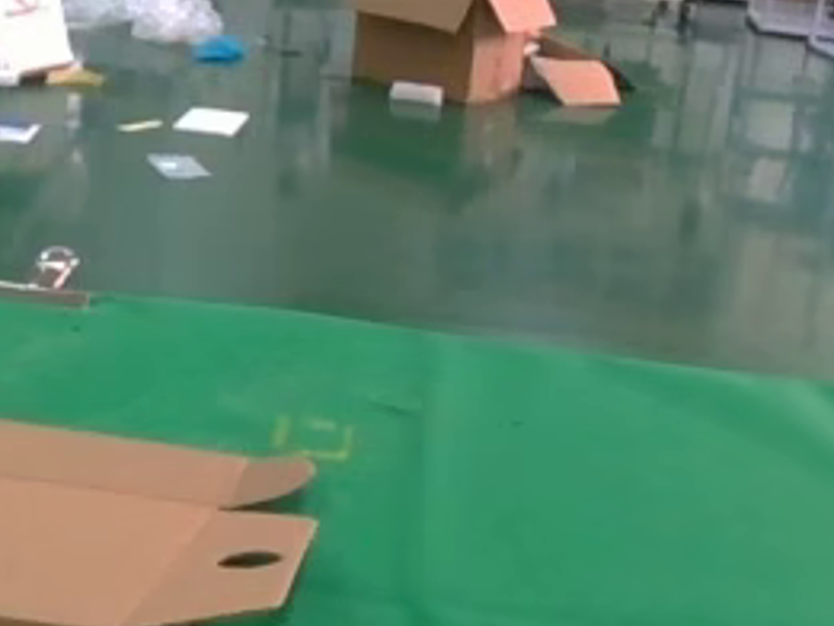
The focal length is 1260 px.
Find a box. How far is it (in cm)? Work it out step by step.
Position in the image: (452, 36)
Edge pixels: (356, 25), (524, 47)
Span in the image = √((524 − 356)² + (47 − 25)²) = 169 px
Real span ≈ 55.6 cm
Distance = focal length × real span ÷ span in the image = 1260 × 55.6 ÷ 169 = 414.5 cm
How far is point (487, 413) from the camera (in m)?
0.669
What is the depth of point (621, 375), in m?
0.727
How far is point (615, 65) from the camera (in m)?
4.685
